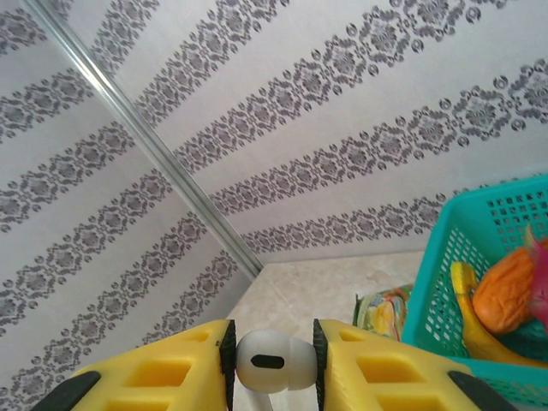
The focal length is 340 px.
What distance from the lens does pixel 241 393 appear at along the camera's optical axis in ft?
1.853

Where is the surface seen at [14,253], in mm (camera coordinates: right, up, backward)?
(-474, -80, -607)

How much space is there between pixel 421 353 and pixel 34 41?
0.886 metres

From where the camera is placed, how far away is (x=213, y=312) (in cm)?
84.4

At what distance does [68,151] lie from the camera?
69.0 cm

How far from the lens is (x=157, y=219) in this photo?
790 millimetres

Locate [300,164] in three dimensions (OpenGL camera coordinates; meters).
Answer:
(0.048, 0.080, -0.609)

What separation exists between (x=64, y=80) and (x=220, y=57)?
1.273 feet

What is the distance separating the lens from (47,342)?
24.33 inches

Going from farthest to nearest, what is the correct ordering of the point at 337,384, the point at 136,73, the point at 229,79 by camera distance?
the point at 136,73
the point at 229,79
the point at 337,384

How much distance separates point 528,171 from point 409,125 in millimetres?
152

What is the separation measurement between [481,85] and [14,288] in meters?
0.788

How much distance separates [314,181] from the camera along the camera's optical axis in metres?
0.616

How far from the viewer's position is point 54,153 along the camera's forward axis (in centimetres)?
67.3

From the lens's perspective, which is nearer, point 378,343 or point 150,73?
point 378,343

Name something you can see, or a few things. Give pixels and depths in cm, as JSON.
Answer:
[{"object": "white earbud", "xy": [274, 360], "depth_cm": 8.3}]

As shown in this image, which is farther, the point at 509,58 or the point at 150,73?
the point at 150,73

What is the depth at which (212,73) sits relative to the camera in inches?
22.95
